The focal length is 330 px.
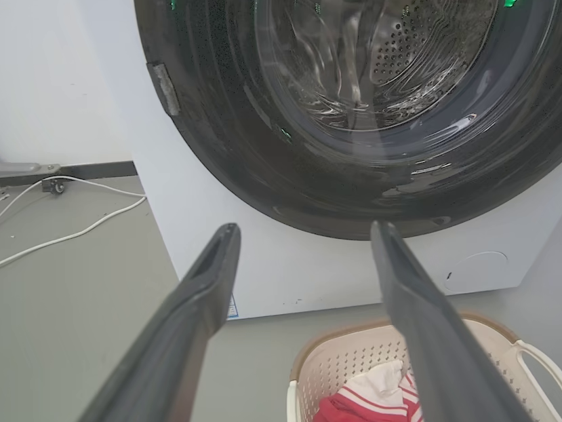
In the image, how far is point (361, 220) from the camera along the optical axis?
44.1cm

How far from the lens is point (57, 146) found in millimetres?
1075

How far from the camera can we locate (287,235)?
490 mm

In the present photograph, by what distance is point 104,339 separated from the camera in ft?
2.121

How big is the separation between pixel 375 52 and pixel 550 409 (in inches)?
18.26

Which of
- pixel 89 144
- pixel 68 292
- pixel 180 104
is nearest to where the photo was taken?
pixel 180 104

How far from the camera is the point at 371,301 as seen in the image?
605 mm

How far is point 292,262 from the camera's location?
0.528 m

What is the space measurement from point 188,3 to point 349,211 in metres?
0.285

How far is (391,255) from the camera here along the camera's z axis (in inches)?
3.33

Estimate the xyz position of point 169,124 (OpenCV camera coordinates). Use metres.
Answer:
(-0.122, -0.096, 0.380)

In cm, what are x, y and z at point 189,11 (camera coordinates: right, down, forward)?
(-7.8, -17.1, 29.1)

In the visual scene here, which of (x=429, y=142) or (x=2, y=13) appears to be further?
(x=2, y=13)

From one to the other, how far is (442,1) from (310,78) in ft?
0.557

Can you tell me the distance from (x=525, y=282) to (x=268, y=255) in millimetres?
545

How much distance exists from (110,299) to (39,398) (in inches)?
8.11

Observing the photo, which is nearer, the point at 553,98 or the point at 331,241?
the point at 553,98

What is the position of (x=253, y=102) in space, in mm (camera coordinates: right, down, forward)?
(-28, -115, 357)

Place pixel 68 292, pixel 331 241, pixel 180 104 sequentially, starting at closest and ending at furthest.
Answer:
1. pixel 180 104
2. pixel 331 241
3. pixel 68 292

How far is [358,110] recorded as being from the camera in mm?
430

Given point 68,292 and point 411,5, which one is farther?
point 68,292

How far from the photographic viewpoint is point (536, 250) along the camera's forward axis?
1.781 feet

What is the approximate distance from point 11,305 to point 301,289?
62.7cm
